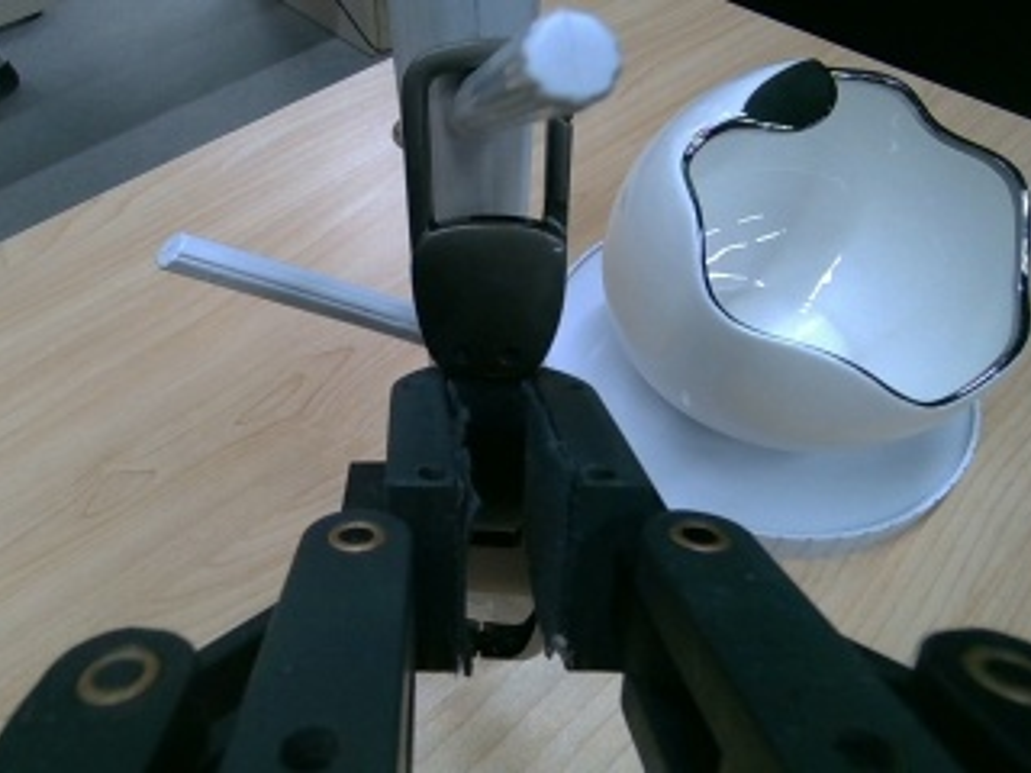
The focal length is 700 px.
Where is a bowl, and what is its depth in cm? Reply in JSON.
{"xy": [819, 233], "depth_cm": 27.3}
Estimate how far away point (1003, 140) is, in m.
0.38
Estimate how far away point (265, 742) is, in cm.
4.9
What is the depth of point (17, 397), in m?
0.31
